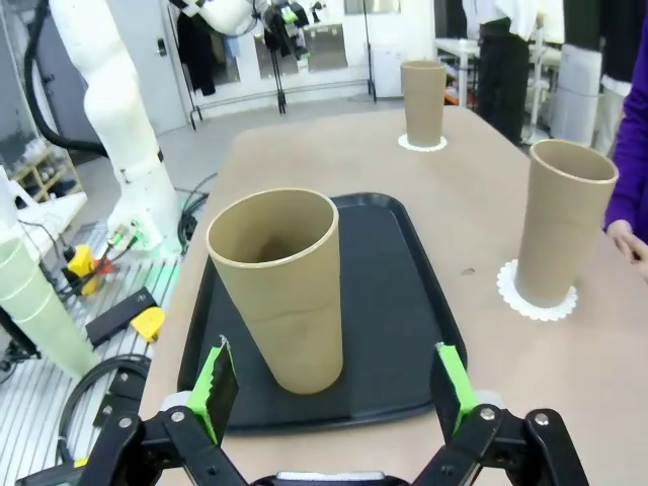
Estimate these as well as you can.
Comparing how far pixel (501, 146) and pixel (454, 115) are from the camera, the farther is pixel (454, 115).
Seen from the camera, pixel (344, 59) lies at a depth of 140.4 inches.
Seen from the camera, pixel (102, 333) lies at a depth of 22.2 inches.
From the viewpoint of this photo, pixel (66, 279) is 25.8 inches away.
